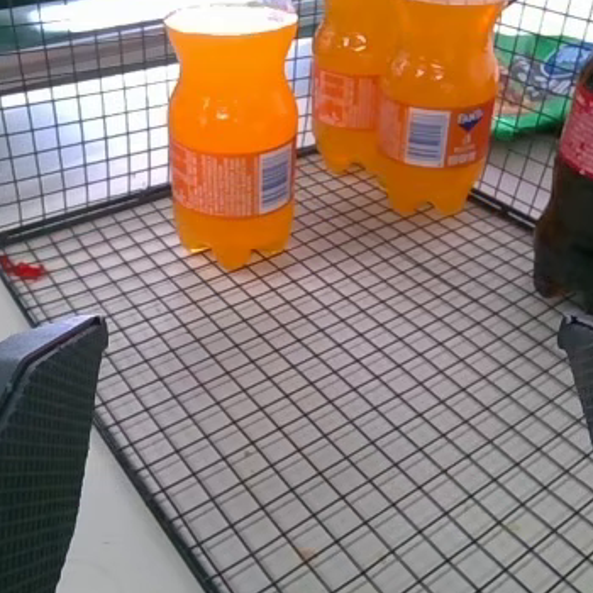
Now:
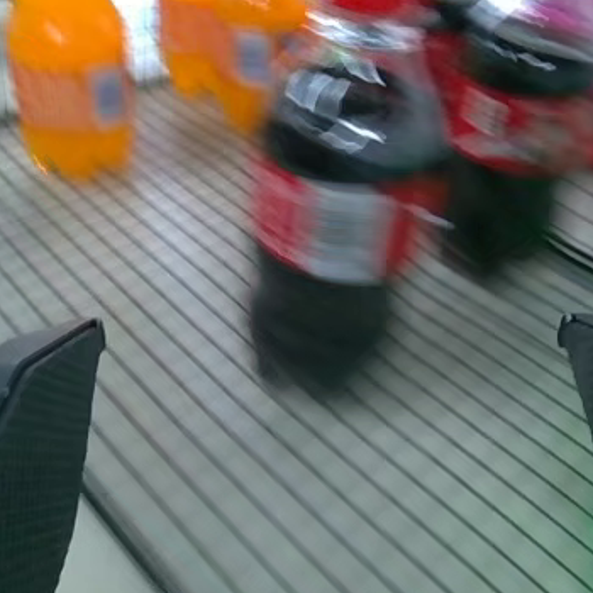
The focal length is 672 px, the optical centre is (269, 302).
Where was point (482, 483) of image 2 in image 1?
out of view
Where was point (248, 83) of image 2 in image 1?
[416, 163]
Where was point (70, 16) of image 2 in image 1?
[238, 92]
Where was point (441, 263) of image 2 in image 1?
out of view
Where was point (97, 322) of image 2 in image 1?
on the gripper
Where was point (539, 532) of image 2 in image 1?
out of view
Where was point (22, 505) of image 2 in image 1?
on the gripper
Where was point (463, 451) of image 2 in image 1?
out of view
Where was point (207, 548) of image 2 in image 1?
out of view
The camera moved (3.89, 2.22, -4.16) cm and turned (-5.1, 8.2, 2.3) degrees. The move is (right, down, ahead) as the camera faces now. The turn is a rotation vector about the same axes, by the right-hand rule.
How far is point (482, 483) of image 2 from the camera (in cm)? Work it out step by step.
Match in image 1: out of view, so can't triangulate
Depth by eye ≈ 24.9 cm
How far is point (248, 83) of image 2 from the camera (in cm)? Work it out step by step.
Match in image 1: (416, 163)
Lens distortion: small
Corrected for the turn = (416, 163) rotated by (5.1, -8.2, -2.3) degrees = (313, 99)
Shift in x = 313 − 248 = 65 px
Pixels from centre = 313 − 269 = 44 px
Depth = (focal length × move right − pixels from centre × move ahead) / shift = (672 × 3.89 − 44 × (-4.16)) / 65 = (2614.08 − (-183.04)) / 65 = 2797.12 / 65 = 43.0 cm
